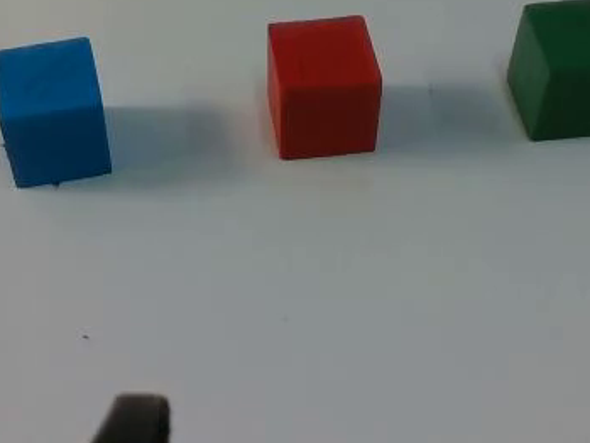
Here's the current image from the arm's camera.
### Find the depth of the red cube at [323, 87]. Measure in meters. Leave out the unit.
0.493

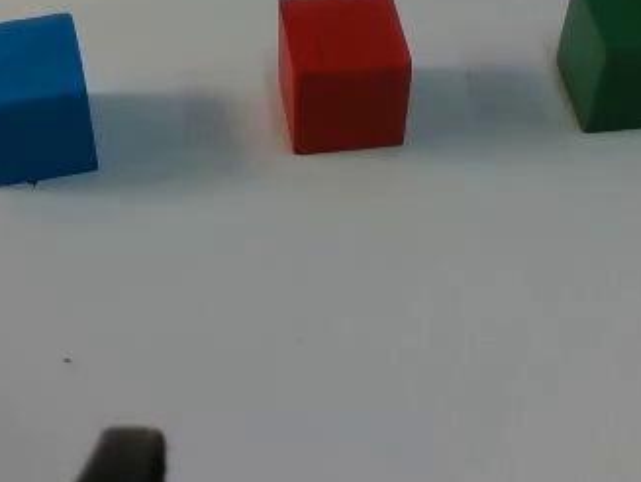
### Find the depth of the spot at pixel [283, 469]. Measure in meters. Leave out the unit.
0.433

